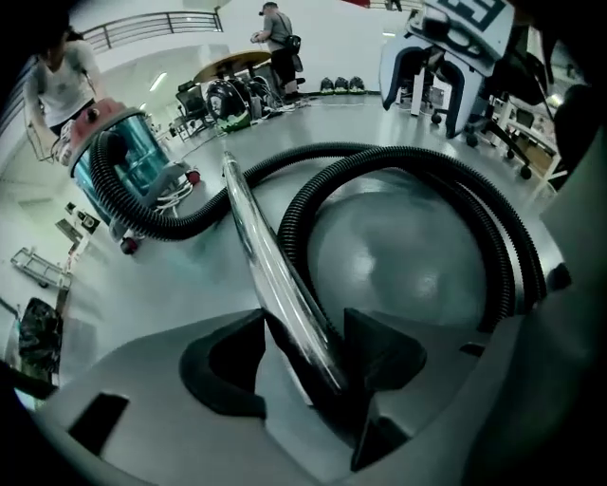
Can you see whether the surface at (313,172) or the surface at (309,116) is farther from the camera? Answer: surface at (309,116)
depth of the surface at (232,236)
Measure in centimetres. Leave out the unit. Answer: 24.3
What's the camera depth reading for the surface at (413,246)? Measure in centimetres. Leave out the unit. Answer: 17.3
